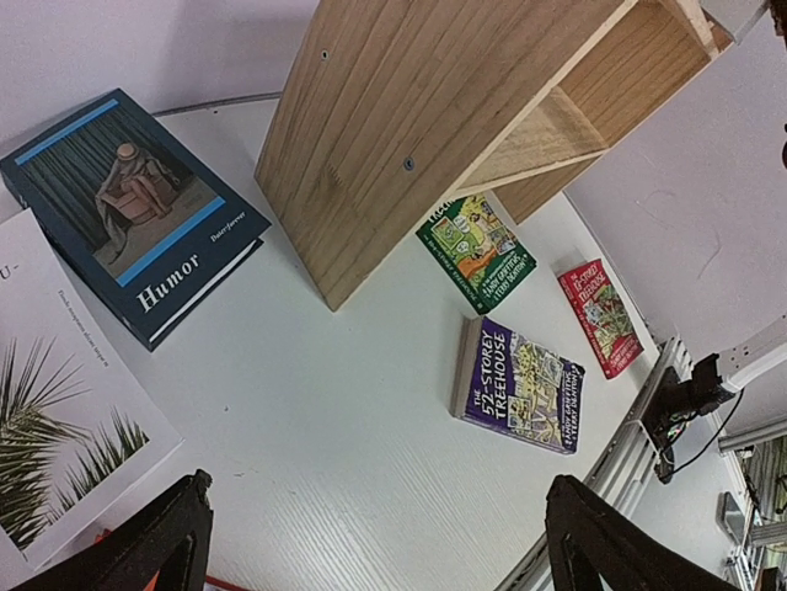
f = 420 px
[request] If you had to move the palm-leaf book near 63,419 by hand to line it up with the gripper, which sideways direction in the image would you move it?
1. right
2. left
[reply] 1.
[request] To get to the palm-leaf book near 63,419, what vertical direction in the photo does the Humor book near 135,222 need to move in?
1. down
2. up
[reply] 1.
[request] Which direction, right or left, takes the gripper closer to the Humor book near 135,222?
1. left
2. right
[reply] 1.
